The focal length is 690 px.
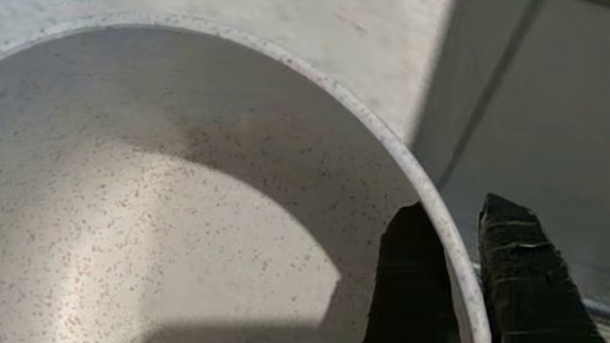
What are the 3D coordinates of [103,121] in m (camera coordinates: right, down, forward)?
(-0.043, -0.010, 0.160)

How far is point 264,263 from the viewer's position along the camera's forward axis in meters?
0.16

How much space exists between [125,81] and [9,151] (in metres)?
0.03

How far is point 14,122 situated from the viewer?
156 mm

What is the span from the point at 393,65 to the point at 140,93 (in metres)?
0.15

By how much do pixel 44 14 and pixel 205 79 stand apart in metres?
0.16

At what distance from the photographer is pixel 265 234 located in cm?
16.4

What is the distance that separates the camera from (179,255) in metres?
0.17

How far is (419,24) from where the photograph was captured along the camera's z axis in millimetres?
291

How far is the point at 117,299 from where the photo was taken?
0.564 feet

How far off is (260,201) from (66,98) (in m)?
0.05

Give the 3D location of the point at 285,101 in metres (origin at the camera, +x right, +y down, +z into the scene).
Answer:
(-0.003, -0.013, 0.139)

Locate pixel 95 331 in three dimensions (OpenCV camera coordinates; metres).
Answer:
(-0.050, 0.039, 0.171)

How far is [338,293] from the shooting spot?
0.518ft

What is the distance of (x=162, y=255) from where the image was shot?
0.17 meters

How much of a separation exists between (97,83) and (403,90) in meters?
0.15

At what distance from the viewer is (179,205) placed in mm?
171
